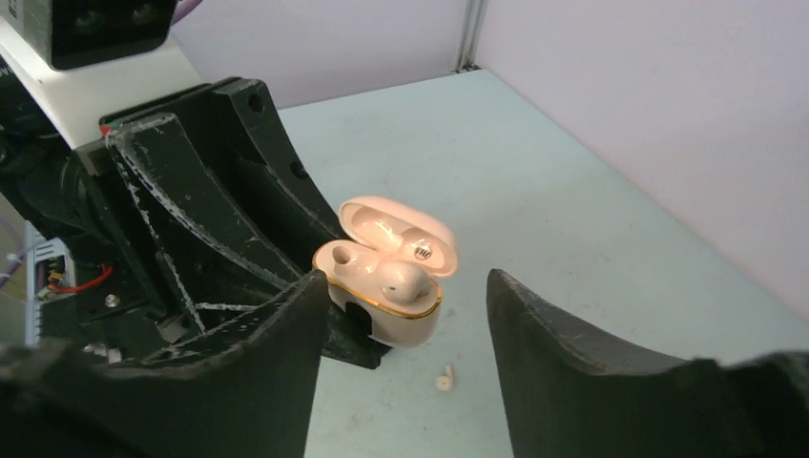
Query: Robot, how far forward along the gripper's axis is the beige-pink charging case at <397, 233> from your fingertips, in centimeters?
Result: 1.7 centimeters.
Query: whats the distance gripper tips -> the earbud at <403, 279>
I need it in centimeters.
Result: 0.6 centimeters.
